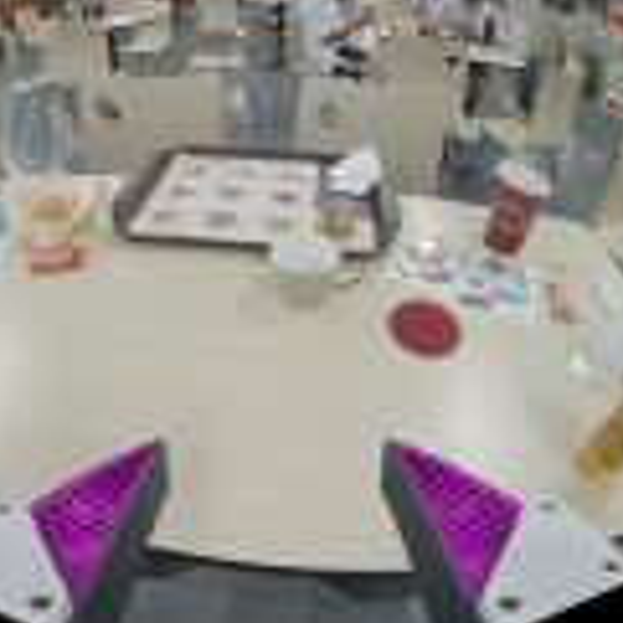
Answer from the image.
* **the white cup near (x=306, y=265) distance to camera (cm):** 50.0
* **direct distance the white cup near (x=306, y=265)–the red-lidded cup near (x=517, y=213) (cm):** 32.9
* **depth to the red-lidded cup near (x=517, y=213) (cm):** 59.0
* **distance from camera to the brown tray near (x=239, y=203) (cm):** 67.4
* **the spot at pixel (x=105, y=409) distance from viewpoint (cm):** 40.1
